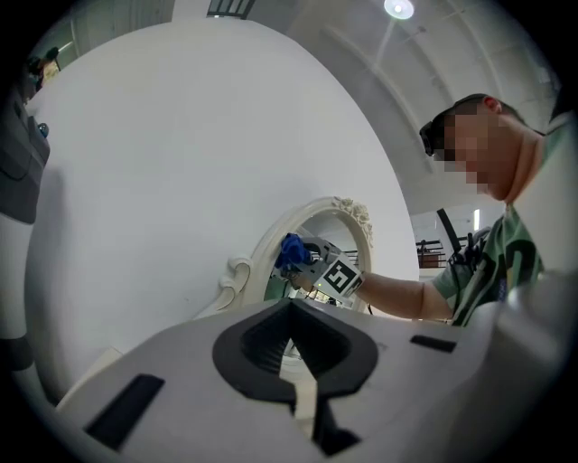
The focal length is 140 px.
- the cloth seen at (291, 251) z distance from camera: 33 centimeters
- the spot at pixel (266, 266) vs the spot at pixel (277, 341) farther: the spot at pixel (266, 266)
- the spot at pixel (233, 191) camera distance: 34 centimeters
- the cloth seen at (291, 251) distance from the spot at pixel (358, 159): 75 centimeters
